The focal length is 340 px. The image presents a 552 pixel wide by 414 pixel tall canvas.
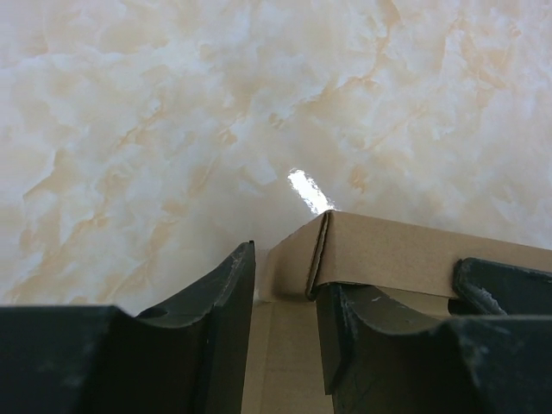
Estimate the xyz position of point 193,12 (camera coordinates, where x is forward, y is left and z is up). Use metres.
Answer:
(0.184, 0.048, 0.108)

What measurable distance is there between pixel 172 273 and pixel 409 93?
17.5 centimetres

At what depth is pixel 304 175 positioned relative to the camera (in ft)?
0.62

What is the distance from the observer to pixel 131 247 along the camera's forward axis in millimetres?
164

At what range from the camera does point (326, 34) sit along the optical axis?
201 millimetres

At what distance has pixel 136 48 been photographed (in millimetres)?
175

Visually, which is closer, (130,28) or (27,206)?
(27,206)

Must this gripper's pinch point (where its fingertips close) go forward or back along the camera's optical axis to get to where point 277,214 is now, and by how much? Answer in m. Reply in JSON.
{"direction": "forward", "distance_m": 0.033}

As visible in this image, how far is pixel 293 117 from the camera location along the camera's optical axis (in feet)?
0.62

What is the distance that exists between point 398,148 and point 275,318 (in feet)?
0.40

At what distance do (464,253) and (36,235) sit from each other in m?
0.18

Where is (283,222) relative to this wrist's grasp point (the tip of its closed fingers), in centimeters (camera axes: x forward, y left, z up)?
(3.3, -0.1, 1.1)

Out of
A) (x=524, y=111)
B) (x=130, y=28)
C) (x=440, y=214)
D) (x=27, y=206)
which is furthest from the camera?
(x=524, y=111)

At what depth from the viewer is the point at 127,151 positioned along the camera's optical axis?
0.17m

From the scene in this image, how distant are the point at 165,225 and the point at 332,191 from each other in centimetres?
9.1

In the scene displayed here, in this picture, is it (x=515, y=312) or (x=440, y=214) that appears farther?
(x=440, y=214)

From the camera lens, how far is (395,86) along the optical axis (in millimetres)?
208

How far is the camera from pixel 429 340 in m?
0.04

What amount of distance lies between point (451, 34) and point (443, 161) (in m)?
0.09

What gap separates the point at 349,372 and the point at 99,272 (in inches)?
5.50

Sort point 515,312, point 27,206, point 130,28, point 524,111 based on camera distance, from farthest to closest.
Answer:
point 524,111 → point 130,28 → point 27,206 → point 515,312

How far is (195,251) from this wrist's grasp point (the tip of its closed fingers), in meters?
0.05

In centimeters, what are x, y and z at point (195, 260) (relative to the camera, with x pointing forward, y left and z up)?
(17.0, 4.3, -2.6)

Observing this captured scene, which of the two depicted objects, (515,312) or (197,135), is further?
(197,135)

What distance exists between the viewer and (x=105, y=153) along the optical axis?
0.17m

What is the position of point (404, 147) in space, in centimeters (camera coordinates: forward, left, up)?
(20.4, -7.5, 3.7)

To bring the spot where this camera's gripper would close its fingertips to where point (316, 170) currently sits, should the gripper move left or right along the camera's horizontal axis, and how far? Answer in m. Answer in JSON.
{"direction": "right", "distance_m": 0.019}
